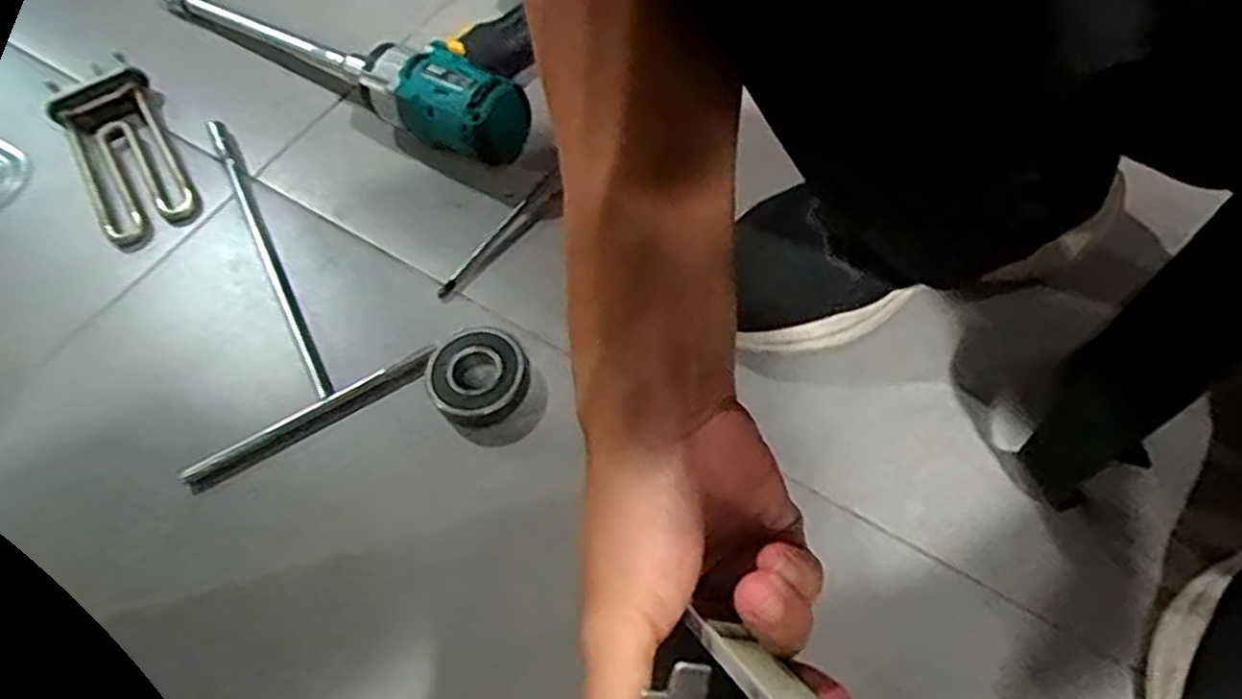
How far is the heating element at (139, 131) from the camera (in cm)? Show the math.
Opposite edges: (114, 54), (193, 220)
Physical size ≈ 14.2 cm
Size in the image = √((193 - 114)² + (220 - 54)²) = 184 px
Focal length ≈ 770 px
Depth = focal length × physical size / size in the image = 770 × 14.2 / 184 = 59.4 cm
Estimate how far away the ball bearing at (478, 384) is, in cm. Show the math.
Opposite edges: (425, 376), (531, 376)
Physical size ≈ 6.6 cm
Size in the image = 531 - 425 = 106 px
Depth = focal length × physical size / size in the image = 770 × 6.6 / 106 = 47.9 cm
